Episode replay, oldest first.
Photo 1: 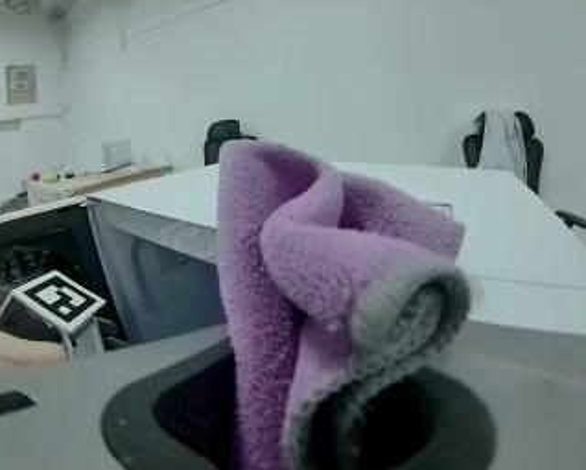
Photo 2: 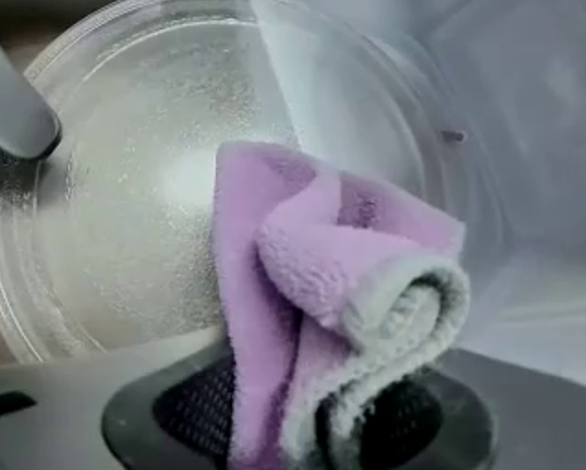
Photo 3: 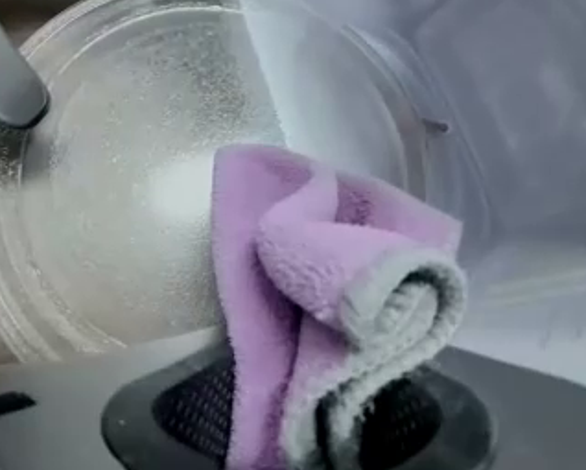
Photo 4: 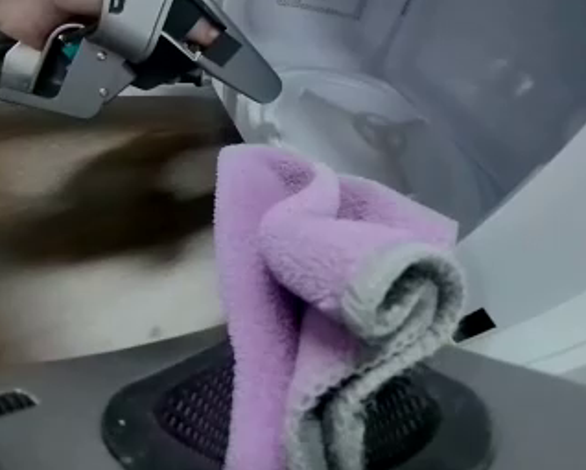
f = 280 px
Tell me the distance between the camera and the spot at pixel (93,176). Approximately 21.1 cm.
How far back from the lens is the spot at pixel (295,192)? 10.6 cm.
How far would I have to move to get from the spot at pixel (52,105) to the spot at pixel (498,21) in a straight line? The distance is about 41.9 cm.
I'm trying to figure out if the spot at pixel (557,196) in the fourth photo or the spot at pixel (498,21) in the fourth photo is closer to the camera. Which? The spot at pixel (557,196) in the fourth photo sits closer.
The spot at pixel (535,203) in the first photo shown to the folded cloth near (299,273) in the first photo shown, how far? Roughly 21.9 cm in a straight line.
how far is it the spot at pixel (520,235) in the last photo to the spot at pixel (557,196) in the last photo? ~1.9 cm
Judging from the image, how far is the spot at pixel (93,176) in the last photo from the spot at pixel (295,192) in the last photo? approx 20.6 cm
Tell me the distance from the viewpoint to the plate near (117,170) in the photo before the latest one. It's roughly 12.8 cm from the lens.
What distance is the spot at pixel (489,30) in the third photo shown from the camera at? It's 22.0 cm away.
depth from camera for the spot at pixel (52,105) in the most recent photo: Estimated at 12.1 cm.
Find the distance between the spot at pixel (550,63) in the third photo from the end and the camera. The depth is 18.5 cm.
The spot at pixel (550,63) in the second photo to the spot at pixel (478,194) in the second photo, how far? Around 16.3 cm, point to point.
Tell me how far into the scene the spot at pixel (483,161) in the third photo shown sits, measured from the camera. Its depth is about 27.8 cm.
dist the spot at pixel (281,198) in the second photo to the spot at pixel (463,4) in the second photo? About 33.9 cm, straight-line.
